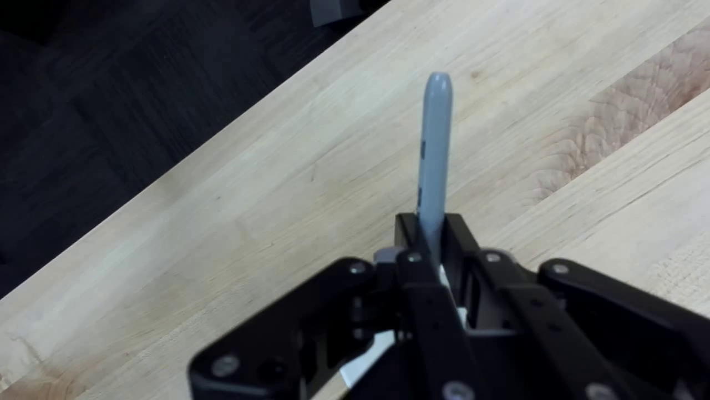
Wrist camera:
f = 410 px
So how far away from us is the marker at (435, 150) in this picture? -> Looks like 155 millimetres.
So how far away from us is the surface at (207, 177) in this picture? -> Looks like 336 millimetres.
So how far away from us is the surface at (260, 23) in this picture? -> Looks like 1181 millimetres.
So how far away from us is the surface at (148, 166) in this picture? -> Looks like 1250 millimetres.
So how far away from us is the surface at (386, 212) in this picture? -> Looks like 321 millimetres.
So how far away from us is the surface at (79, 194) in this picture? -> Looks like 1262 millimetres.
